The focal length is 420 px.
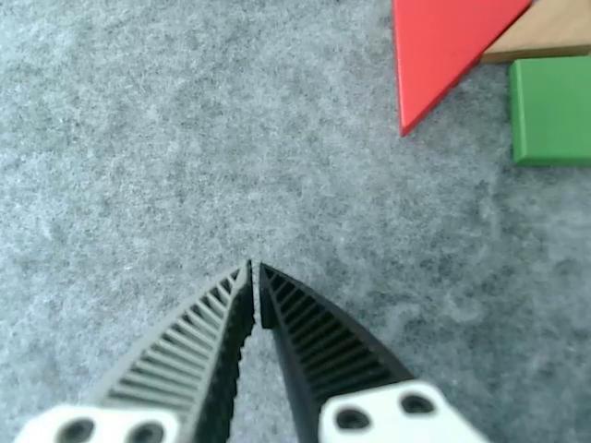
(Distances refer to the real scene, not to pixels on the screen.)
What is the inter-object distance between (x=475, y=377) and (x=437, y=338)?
16 millimetres

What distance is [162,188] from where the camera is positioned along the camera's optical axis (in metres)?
0.155

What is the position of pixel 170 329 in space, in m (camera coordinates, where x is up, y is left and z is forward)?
(-0.026, 0.028, 0.099)

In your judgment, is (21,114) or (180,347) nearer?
(180,347)

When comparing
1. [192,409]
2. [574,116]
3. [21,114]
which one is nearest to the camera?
[192,409]

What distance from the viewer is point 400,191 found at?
0.145m

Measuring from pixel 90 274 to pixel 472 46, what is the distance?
0.511 feet

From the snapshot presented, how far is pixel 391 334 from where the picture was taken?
0.451 ft

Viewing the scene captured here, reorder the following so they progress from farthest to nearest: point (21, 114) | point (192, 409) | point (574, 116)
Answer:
1. point (21, 114)
2. point (574, 116)
3. point (192, 409)

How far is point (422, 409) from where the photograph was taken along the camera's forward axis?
7.4 centimetres

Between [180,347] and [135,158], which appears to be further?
[135,158]

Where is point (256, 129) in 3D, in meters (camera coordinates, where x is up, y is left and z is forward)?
(0.033, 0.012, 0.154)

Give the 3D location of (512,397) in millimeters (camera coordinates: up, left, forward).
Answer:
(-56, -70, 131)

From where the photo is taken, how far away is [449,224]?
140mm

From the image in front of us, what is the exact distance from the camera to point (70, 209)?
0.160 m

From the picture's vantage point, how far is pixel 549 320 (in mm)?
132

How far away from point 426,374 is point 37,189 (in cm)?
15.7

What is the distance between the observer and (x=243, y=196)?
0.494 feet

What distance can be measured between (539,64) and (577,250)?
0.060 meters

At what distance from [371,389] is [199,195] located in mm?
97

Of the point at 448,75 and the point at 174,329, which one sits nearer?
the point at 174,329

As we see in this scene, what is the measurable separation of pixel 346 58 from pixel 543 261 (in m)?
0.096

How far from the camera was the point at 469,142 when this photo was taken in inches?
5.71
